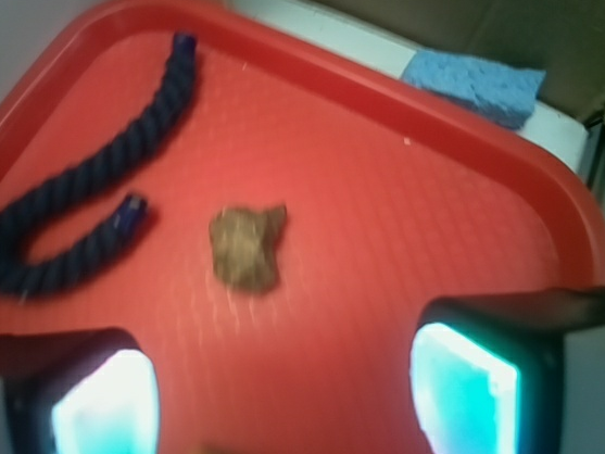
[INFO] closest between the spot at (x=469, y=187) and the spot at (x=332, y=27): spot at (x=469, y=187)
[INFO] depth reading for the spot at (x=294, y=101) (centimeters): 19
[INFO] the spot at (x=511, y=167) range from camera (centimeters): 17
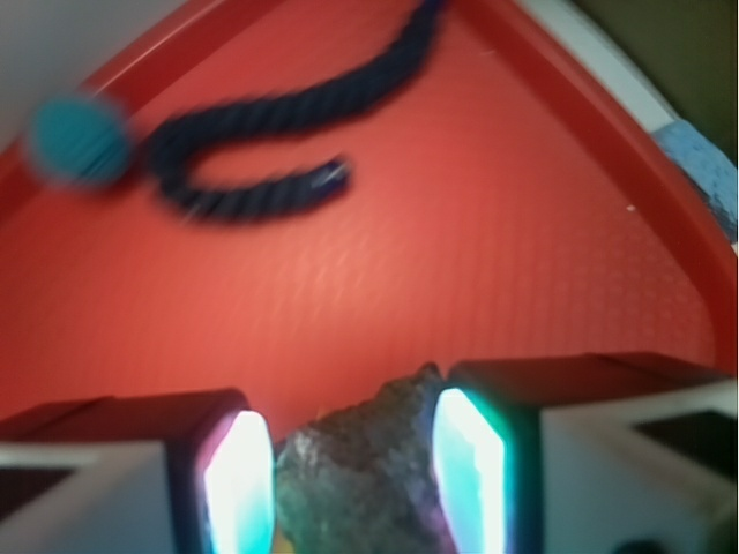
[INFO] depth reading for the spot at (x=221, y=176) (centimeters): 17
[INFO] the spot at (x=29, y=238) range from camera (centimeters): 17
